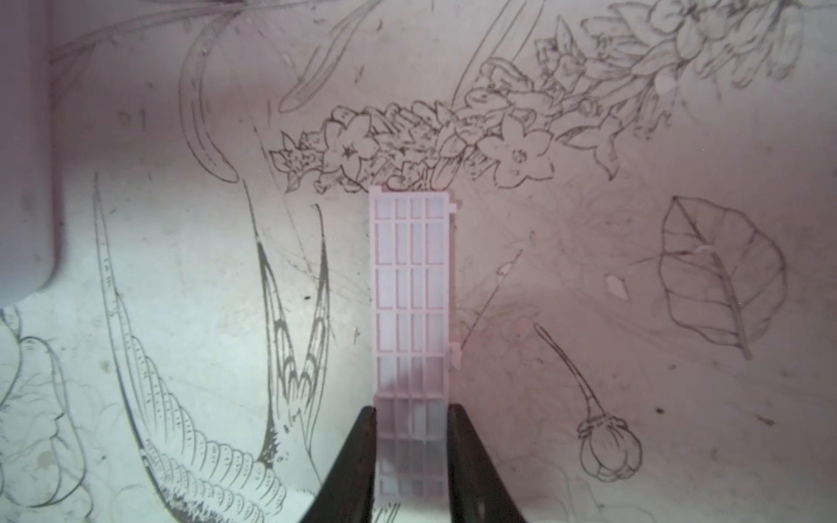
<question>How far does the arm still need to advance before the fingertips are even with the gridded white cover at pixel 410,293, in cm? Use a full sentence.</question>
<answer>Along the gripper's pointing direction, the gridded white cover at pixel 410,293 lies ahead of the fingertips by 1.6 centimetres.</answer>
